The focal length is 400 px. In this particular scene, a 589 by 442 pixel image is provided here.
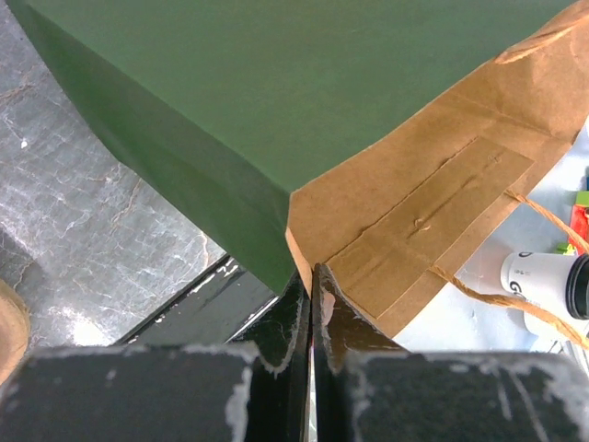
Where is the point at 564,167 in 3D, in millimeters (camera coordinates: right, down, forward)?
(465, -93, 653)

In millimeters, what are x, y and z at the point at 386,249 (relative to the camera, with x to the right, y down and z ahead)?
(46, 14, 199)

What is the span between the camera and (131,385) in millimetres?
32

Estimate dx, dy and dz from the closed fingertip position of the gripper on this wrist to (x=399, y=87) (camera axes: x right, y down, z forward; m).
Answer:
(0.020, -0.053, -0.050)

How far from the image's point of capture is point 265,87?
10.5 centimetres

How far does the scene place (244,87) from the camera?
106mm

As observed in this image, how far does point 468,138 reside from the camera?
0.256m

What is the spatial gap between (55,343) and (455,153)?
1.065 feet

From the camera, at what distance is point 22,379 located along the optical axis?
0.034 meters

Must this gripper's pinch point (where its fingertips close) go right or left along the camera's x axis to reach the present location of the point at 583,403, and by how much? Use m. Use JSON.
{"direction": "right", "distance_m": 0.016}

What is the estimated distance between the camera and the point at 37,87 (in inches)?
11.55

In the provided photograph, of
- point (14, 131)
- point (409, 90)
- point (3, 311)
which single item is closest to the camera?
point (409, 90)

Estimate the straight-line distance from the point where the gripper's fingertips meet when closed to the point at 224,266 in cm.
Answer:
23.8

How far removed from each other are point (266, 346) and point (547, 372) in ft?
0.171

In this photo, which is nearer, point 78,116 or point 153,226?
point 78,116

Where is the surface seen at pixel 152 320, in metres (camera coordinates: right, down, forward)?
(-0.121, 0.086, 0.347)

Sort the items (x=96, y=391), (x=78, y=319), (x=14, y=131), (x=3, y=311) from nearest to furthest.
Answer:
(x=96, y=391) < (x=3, y=311) < (x=14, y=131) < (x=78, y=319)

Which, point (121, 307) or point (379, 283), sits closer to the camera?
point (379, 283)

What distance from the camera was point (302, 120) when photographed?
96 millimetres

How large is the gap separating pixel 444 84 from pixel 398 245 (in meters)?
0.112

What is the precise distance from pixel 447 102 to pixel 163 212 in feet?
0.788

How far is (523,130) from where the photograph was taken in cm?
25.3

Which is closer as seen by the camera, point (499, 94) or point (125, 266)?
point (499, 94)

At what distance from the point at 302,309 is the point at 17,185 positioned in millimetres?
283

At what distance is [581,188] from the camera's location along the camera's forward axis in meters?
0.690

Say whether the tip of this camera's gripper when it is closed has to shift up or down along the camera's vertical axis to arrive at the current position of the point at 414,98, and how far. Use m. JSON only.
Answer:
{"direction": "up", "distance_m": 0.049}

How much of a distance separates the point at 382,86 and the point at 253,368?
84 millimetres
